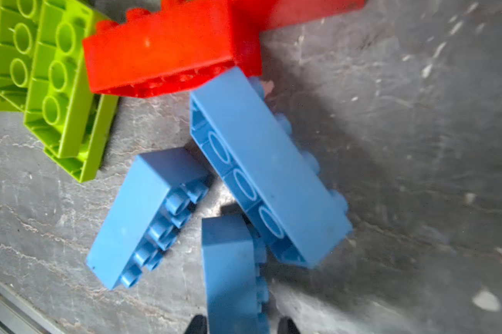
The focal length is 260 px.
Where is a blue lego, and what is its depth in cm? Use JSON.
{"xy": [149, 212], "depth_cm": 10.5}
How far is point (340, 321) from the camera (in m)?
0.116
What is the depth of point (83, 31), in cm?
11.2
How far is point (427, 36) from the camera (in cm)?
8.6
